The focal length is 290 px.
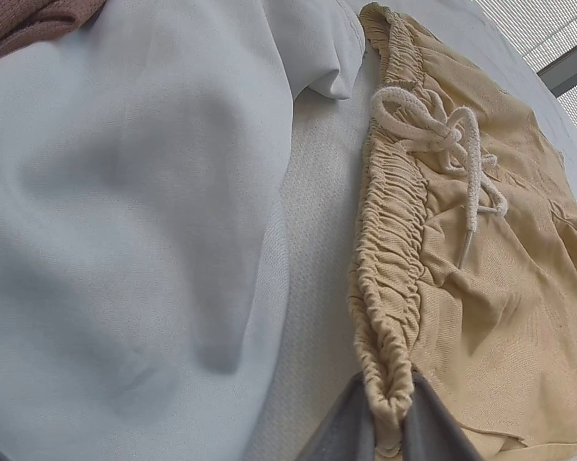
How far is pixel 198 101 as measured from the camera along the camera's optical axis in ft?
0.242

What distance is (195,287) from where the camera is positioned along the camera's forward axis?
0.265 feet

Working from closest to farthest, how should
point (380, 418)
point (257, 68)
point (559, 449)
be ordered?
point (380, 418), point (257, 68), point (559, 449)

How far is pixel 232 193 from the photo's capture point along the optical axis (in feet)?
0.257

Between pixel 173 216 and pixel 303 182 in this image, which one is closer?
pixel 173 216

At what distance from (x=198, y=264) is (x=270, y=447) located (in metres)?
0.065

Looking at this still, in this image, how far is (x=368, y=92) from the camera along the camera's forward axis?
176 mm

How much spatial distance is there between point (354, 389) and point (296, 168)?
9.6cm

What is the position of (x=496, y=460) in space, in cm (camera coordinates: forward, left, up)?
(10.4, -10.2, -13.1)

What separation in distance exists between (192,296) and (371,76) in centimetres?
18.6

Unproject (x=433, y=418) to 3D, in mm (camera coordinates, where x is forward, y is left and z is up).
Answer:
(58, -33, -48)

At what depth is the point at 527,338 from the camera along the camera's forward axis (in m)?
0.140

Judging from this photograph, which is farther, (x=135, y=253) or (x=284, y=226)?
(x=284, y=226)

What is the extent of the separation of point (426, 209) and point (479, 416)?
4.13 inches

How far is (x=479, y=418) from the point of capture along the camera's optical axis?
0.331 ft

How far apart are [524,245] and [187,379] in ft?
0.717

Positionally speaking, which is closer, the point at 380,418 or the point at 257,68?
the point at 380,418

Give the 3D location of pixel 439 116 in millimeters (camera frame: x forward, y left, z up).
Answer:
(144, -84, 67)

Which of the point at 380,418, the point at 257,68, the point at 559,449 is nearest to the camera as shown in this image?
the point at 380,418

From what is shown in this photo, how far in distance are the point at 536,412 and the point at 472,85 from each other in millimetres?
243

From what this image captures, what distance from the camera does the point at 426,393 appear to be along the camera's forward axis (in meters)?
0.067

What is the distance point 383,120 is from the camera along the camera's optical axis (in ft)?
0.461

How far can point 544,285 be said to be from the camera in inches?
6.63
